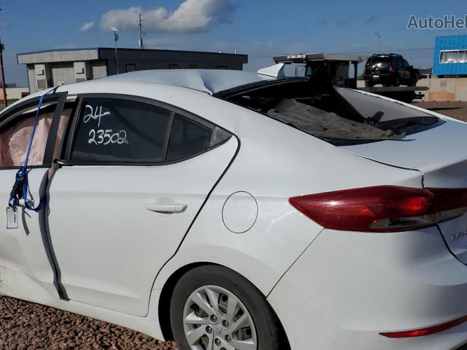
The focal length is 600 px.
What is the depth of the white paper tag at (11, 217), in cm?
392.0
